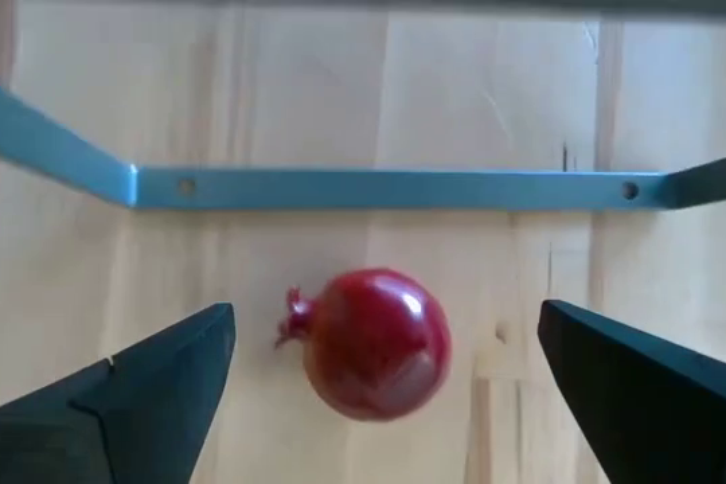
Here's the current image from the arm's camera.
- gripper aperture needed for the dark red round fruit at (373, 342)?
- 4.4 centimeters
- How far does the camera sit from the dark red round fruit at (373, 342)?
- 12.1 centimeters
